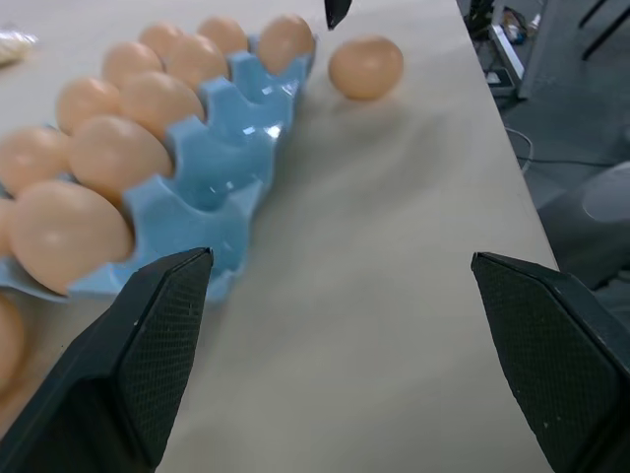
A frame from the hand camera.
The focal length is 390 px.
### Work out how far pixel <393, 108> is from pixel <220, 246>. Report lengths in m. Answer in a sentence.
Going straight from pixel <393, 108> to pixel <220, 246> covers 0.168 m.

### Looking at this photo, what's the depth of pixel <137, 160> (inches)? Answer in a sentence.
The z-distance from the camera to pixel <137, 160> is 7.1 in.

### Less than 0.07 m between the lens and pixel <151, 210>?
no

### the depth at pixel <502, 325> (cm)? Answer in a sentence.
From where the picture was taken, pixel <502, 325> is about 8.8 cm away.

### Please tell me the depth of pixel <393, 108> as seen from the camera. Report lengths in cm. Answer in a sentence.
Seen from the camera, pixel <393, 108> lies at a depth of 26.9 cm.

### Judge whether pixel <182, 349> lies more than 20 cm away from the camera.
no

